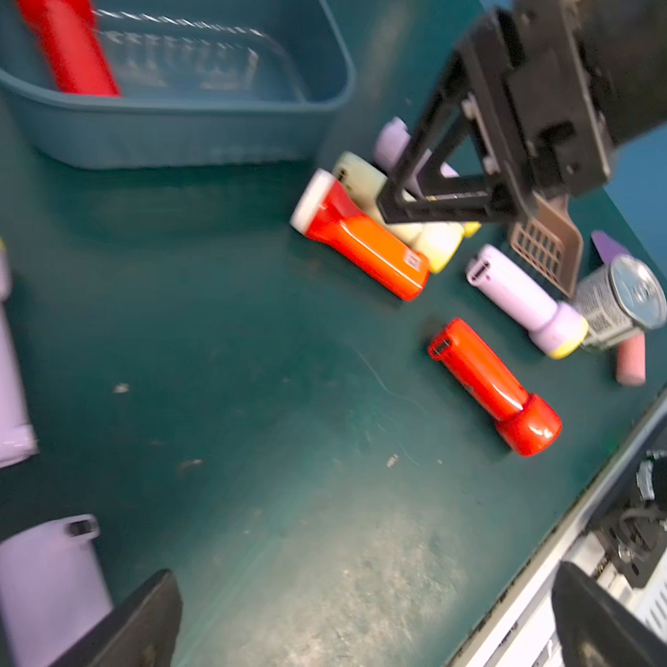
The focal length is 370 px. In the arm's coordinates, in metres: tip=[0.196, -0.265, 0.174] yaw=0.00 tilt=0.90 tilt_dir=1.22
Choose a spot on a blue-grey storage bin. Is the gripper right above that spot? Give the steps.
Blue-grey storage bin: at (234, 75)
Going straight down, the gripper lands at: (265, 522)
Offset right in the image ≈ -0.055 m
Offset up in the image ≈ 0.334 m
Image right, in the arm's axes = (cos(yaw), sin(yaw)) = (cos(0.00), sin(0.00)) = (1.000, 0.000)
Image up, in the arm's axes = (-sin(yaw), cos(yaw)) = (0.000, 1.000)
Move = offset right × image right + offset up × image up = -0.055 × (1.000, 0.000) + 0.334 × (0.000, 1.000) = (-0.055, 0.334) m
Target = tip + move = (0.196, -0.265) + (-0.055, 0.334) = (0.141, 0.069) m
Length of the move = √((-0.055)² + 0.334²) = 0.338 m
Lined up (within 0.02 m)? 0.338 ≥ 0.02, so no
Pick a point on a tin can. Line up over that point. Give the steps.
Tin can: at (620, 299)
Going straight down, the gripper lands at: (265, 522)
Offset right in the image ≈ 0.292 m
Offset up in the image ≈ 0.168 m
Image right, in the arm's axes = (cos(yaw), sin(yaw)) = (cos(0.00), sin(0.00)) = (1.000, 0.000)
Image up, in the arm's axes = (-sin(yaw), cos(yaw)) = (0.000, 1.000)
Move = offset right × image right + offset up × image up = 0.292 × (1.000, 0.000) + 0.168 × (0.000, 1.000) = (0.292, 0.168) m
Target = tip + move = (0.196, -0.265) + (0.292, 0.168) = (0.488, -0.097) m
Length of the move = √(0.292² + 0.168²) = 0.337 m
Already lined up (within 0.02 m)? 0.337 ≥ 0.02, so no
